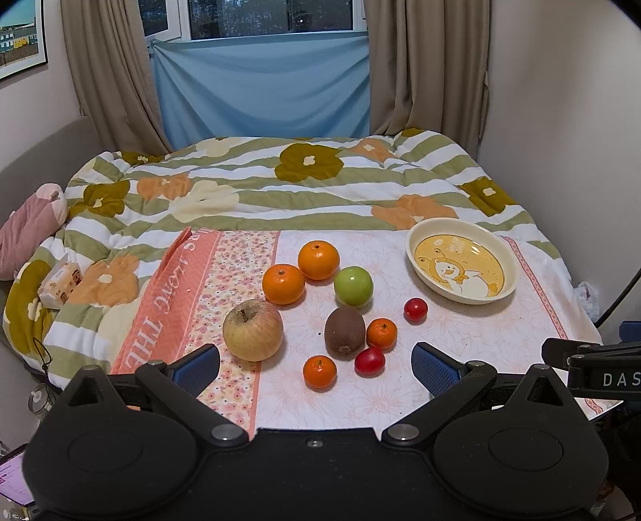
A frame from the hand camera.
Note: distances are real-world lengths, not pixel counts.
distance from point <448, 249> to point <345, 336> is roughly 268 mm
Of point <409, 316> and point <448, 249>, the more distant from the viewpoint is point <448, 249>.
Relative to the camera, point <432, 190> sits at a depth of 928 mm.
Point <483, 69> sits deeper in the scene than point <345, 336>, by 707 mm.
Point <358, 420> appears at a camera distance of 293 mm.
